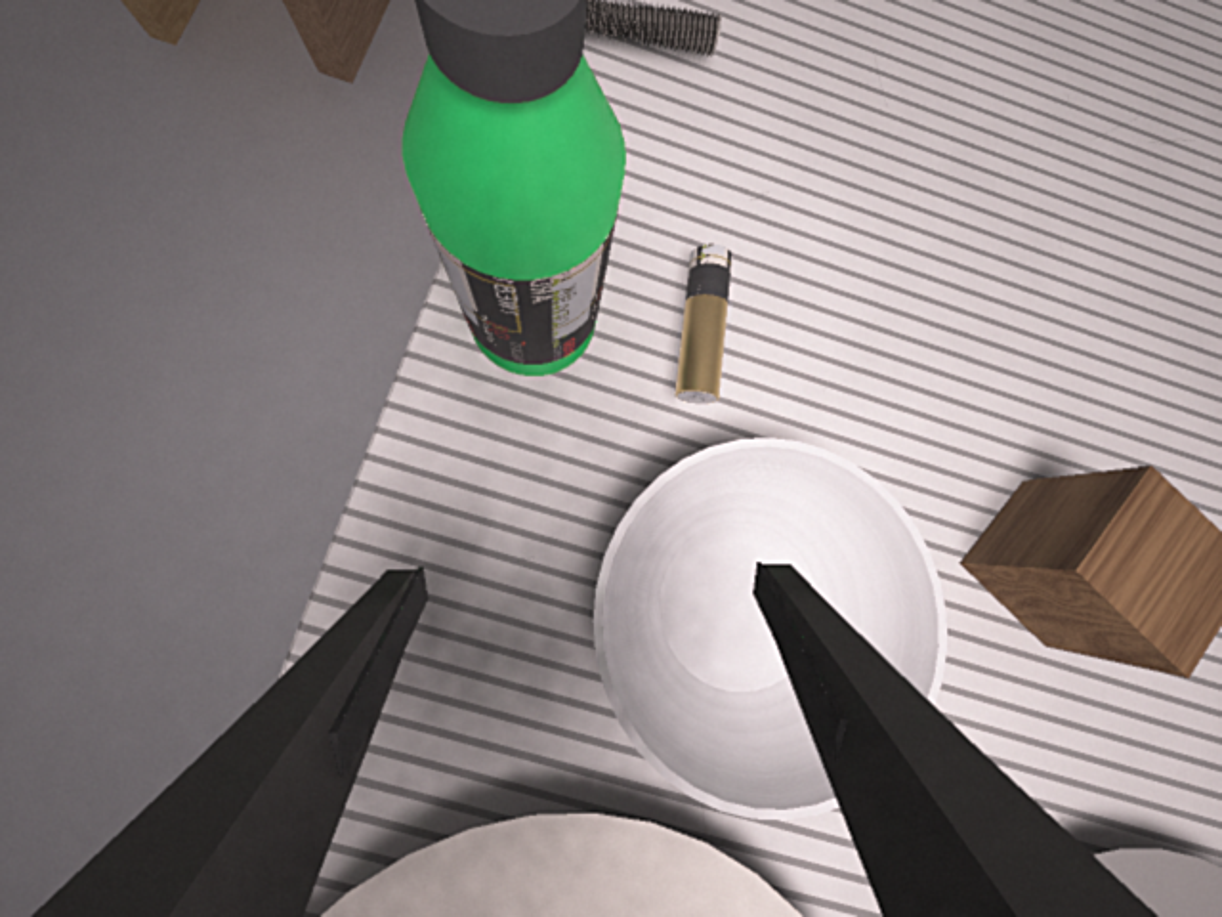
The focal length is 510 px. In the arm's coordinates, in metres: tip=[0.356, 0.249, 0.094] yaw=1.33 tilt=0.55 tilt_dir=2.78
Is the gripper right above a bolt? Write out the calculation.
Bolt: pixel (655, 25)
Where the gripper would land: (574, 560)
Error right in the image ≈ 0.036 m
Error up in the image ≈ 0.234 m
Image right, in the arm's axes = (cos(yaw), sin(yaw)) = (cos(1.33), sin(1.33)) = (0.238, 0.971)
Image up, in the arm's axes = (-sin(yaw), cos(yaw)) = (-0.971, 0.238)
Move = error right × image right + error up × image up = 0.036 × (0.238, 0.971) + 0.234 × (-0.971, 0.238) = (-0.219, 0.091) m
New position = tip + move = (0.356, 0.249) + (-0.219, 0.091) = (0.137, 0.340) m
Length of the move = √((-0.219)² + 0.091²) = 0.237 m
Lined up (within 0.02 m)? 0.237 ≥ 0.02, so no
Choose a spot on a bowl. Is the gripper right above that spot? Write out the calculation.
Bowl: pixel (713, 635)
Where the gripper would land: (574, 560)
Error right in the image ≈ 0.056 m
Error up in the image ≈ -0.030 m
Image right, in the arm's axes = (cos(yaw), sin(yaw)) = (cos(1.33), sin(1.33)) = (0.238, 0.971)
Image up, in the arm's axes = (-sin(yaw), cos(yaw)) = (-0.971, 0.238)
Move = error right × image right + error up × image up = 0.056 × (0.238, 0.971) + (-0.030) × (-0.971, 0.238) = (0.042, 0.047) m
New position = tip + move = (0.356, 0.249) + (0.042, 0.047) = (0.398, 0.296) m
Length of the move = √(0.042² + 0.047²) = 0.063 m
Lined up (within 0.02 m)? 0.063 ≥ 0.02, so no
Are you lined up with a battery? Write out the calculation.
Battery: pixel (703, 325)
Where the gripper would land: (574, 560)
Error right in the image ≈ 0.052 m
Error up in the image ≈ 0.094 m
Image right, in the arm's axes = (cos(yaw), sin(yaw)) = (cos(1.33), sin(1.33)) = (0.238, 0.971)
Image up, in the arm's axes = (-sin(yaw), cos(yaw)) = (-0.971, 0.238)
Move = error right × image right + error up × image up = 0.052 × (0.238, 0.971) + 0.094 × (-0.971, 0.238) = (-0.079, 0.073) m
New position = tip + move = (0.356, 0.249) + (-0.079, 0.073) = (0.277, 0.322) m
Length of the move = √((-0.079)² + 0.073²) = 0.108 m
Lined up (within 0.02 m)? 0.108 ≥ 0.02, so no
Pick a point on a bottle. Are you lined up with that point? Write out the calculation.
Bottle: pixel (516, 174)
Where the gripper would land: (574, 560)
Error right in the image ≈ -0.016 m
Error up in the image ≈ 0.085 m
Image right, in the arm's axes = (cos(yaw), sin(yaw)) = (cos(1.33), sin(1.33)) = (0.238, 0.971)
Image up, in the arm's axes = (-sin(yaw), cos(yaw)) = (-0.971, 0.238)
Move = error right × image right + error up × image up = -0.016 × (0.238, 0.971) + 0.085 × (-0.971, 0.238) = (-0.086, 0.005) m
New position = tip + move = (0.356, 0.249) + (-0.086, 0.005) = (0.270, 0.254) m
Length of the move = √((-0.086)² + 0.005²) = 0.086 m
Lined up (within 0.02 m)? 0.086 ≥ 0.02, so no
